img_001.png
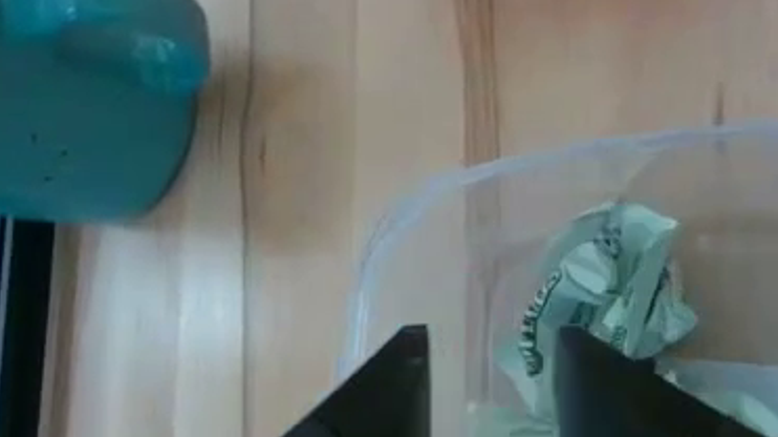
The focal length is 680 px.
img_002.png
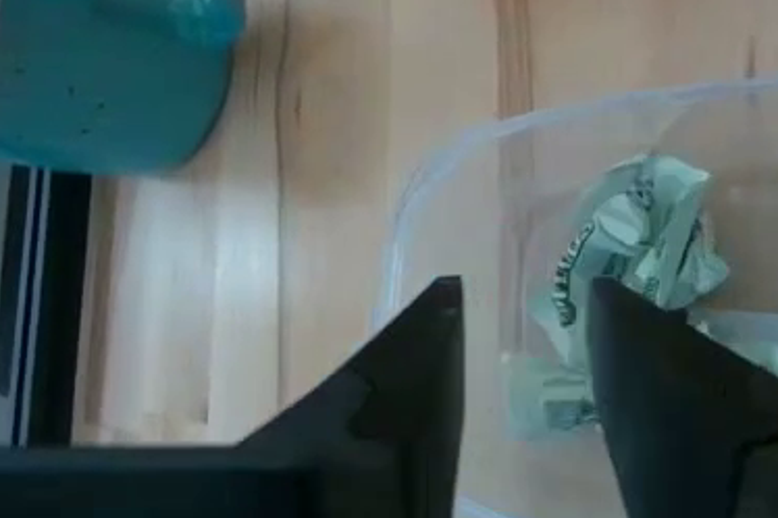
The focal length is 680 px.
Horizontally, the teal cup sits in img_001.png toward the left.
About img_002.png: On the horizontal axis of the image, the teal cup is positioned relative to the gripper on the left.
